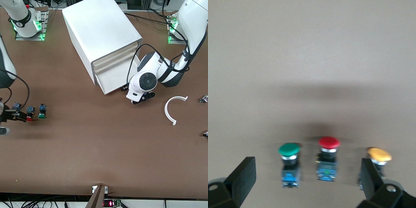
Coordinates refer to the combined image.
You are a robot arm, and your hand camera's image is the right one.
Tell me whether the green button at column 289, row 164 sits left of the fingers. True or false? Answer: true
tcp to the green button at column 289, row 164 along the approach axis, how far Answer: approx. 6.6 in
